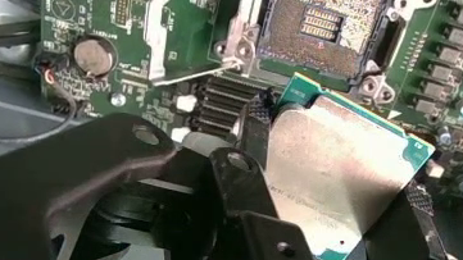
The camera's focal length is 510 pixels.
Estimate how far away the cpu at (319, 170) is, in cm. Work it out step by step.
True size ~ 3.9 cm
Edges: (268, 142), (385, 207)
Size in pixels = sqrt((385 - 268)**2 + (207 - 142)**2) = 134 px
Distance = focal length * true size / size in pixels = 510 * 3.9 / 134 = 14.8 cm
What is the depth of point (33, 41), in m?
0.286
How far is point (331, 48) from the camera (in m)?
0.270
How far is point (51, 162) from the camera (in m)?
0.086
